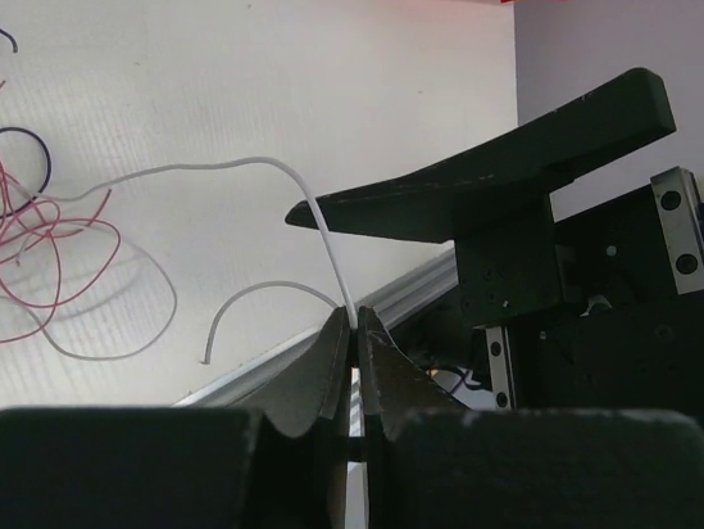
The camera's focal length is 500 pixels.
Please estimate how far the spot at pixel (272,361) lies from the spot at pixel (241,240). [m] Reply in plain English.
A string stretched from the spot at pixel (272,361) to the spot at pixel (241,240) would measure 0.107 m.
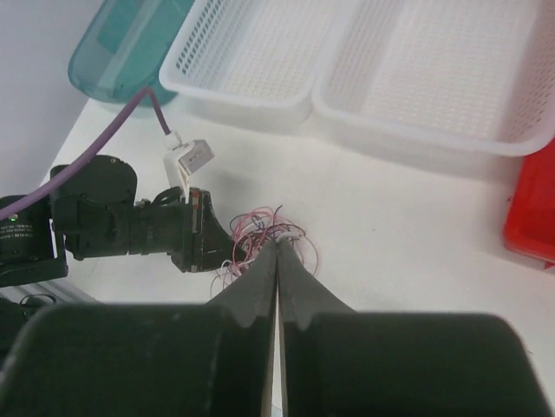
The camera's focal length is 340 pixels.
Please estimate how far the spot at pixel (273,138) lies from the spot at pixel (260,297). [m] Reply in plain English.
A string stretched from the spot at pixel (273,138) to the spot at pixel (260,297) would measure 0.493 m.
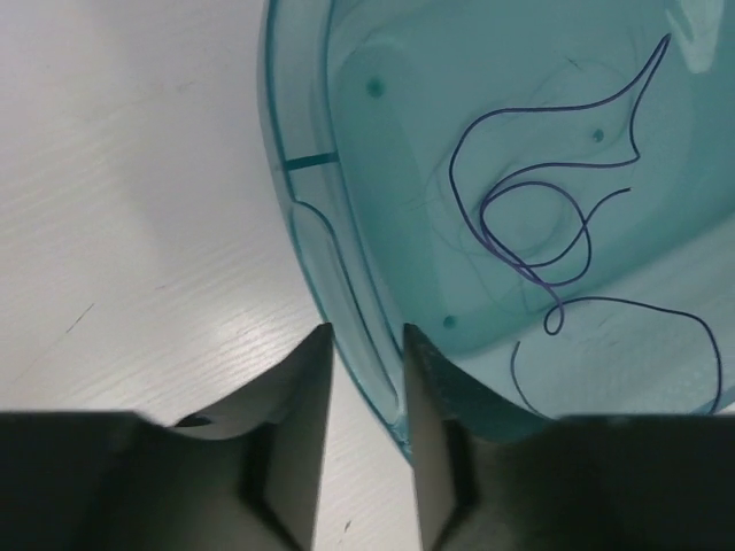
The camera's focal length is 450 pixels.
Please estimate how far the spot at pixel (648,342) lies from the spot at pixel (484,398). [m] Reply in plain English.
A string stretched from the spot at pixel (648,342) to the spot at pixel (484,398) would measure 0.291 m.
